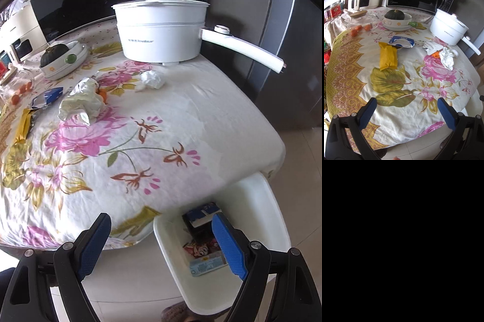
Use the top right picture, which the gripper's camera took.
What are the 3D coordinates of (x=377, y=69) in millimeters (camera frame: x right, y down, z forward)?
(-84, -34, 227)

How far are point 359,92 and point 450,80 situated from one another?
1.026ft

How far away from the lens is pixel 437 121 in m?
0.186

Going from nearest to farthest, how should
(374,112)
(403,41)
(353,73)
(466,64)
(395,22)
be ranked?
(374,112)
(353,73)
(403,41)
(395,22)
(466,64)

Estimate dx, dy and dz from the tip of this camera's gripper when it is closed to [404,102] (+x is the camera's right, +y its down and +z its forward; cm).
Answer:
(-0.5, 3.1, 6.6)

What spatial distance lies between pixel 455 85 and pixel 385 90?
25.6 cm

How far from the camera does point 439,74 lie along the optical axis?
10.07 inches

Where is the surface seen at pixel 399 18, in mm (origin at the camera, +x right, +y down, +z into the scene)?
(-24, -299, 278)

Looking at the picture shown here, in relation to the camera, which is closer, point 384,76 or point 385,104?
point 385,104

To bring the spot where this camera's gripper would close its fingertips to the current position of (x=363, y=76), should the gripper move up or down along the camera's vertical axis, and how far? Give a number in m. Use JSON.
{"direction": "up", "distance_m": 0.041}

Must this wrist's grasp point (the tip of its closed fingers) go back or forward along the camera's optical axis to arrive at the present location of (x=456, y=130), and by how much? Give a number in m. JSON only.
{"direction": "back", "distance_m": 0.088}

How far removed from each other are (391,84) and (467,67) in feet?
1.405

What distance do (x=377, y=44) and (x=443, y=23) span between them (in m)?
0.357

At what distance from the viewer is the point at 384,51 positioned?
0.235 meters

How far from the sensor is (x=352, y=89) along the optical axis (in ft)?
0.602

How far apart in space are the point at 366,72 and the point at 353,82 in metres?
0.052

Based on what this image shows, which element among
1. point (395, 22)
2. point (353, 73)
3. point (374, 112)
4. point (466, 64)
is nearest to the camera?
point (374, 112)

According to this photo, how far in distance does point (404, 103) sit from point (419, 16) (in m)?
0.582

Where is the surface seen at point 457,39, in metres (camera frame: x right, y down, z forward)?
(0.322, -0.243, 0.325)

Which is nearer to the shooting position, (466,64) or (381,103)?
(381,103)

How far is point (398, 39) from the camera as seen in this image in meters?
0.257

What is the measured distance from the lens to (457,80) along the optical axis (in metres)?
0.263

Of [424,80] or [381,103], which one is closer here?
[381,103]

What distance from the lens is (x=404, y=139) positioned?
0.500ft

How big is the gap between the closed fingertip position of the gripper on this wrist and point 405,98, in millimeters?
75

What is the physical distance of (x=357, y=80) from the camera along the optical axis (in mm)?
198

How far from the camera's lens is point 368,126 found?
0.493 ft
